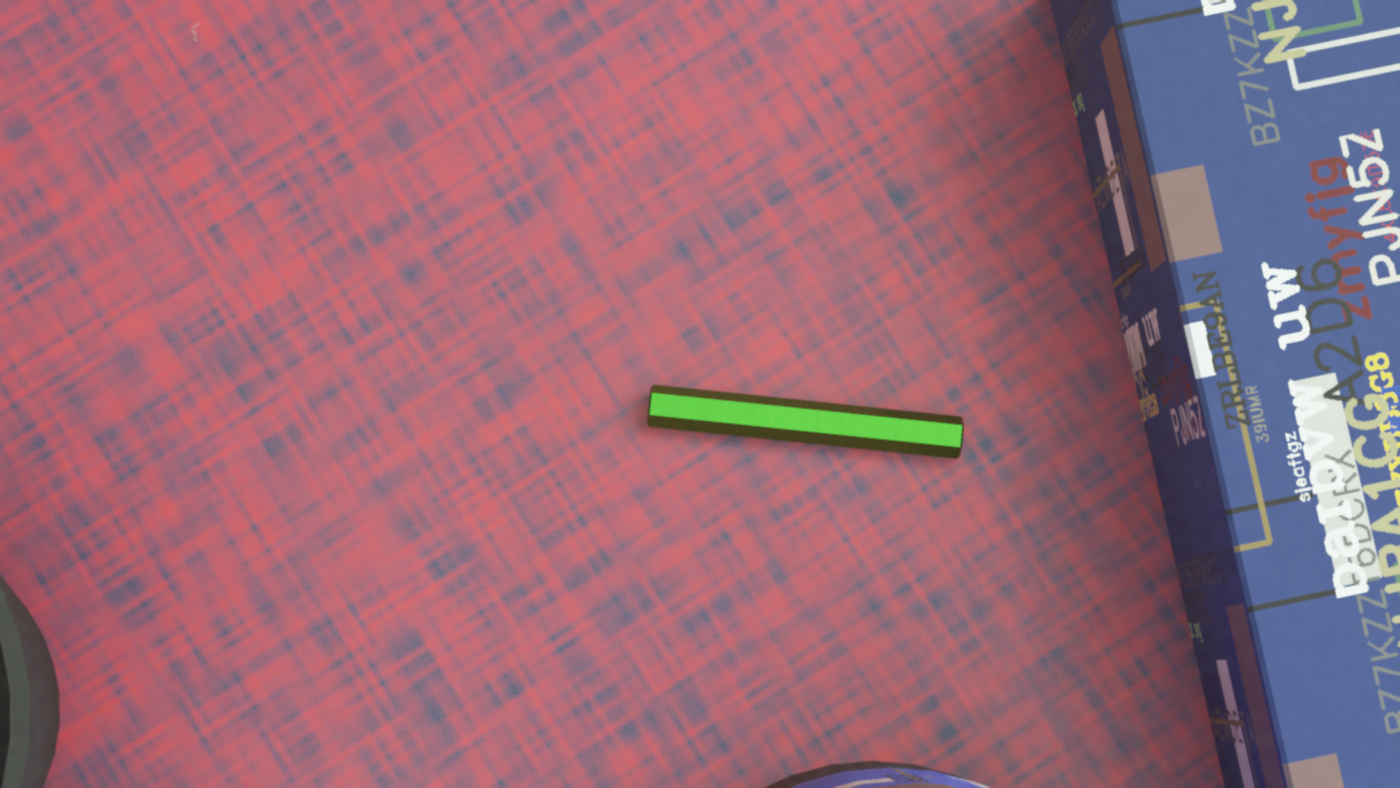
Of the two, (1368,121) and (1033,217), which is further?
(1033,217)

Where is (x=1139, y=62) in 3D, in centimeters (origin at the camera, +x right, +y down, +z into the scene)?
(7.2, -5.5, 46.5)

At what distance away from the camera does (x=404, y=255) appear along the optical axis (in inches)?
20.47

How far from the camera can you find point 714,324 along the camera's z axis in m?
0.519

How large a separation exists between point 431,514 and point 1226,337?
0.489ft

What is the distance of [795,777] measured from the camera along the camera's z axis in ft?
1.634

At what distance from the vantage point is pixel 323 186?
1.710ft

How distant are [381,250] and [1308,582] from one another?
17.9 cm

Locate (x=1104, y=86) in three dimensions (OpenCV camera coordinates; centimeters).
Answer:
(7.0, -5.3, 48.8)

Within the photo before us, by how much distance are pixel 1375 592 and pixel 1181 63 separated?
0.092 meters

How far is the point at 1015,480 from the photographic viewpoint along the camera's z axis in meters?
0.517

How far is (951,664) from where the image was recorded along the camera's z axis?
0.513 meters

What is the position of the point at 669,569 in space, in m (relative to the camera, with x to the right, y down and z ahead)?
(-0.006, 0.032, 0.515)

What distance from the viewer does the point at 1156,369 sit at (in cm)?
49.3

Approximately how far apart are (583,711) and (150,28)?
0.150 meters

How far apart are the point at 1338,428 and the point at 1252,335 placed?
2.1 centimetres

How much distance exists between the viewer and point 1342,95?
1.524 feet

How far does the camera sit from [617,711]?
20.16 inches

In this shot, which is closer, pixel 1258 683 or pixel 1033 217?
pixel 1258 683

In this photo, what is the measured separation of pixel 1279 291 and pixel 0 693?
0.236m

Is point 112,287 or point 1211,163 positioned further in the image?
point 112,287
